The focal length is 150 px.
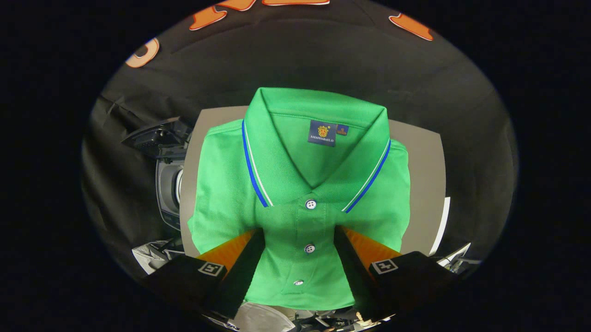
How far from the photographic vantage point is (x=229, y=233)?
13.2 centimetres

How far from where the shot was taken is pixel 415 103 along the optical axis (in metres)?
0.451

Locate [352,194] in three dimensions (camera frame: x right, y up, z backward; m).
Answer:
(0.052, -0.026, -0.141)

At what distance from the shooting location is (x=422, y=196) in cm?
16.3

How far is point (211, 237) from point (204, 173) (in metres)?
0.084

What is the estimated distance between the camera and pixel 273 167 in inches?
5.59

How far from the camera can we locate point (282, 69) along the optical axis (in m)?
0.383

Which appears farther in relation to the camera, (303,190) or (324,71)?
(324,71)

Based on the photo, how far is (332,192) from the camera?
0.459ft

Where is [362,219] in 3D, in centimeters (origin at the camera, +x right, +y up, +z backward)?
(6.5, -5.7, -14.2)

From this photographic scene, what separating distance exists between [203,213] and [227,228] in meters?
0.036

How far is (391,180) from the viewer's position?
155mm

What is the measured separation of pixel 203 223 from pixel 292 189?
0.111 meters

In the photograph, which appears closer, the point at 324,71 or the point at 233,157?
the point at 233,157

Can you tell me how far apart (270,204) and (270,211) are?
0.010 metres

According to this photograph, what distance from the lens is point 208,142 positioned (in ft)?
0.517

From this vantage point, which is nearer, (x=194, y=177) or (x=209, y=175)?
(x=209, y=175)
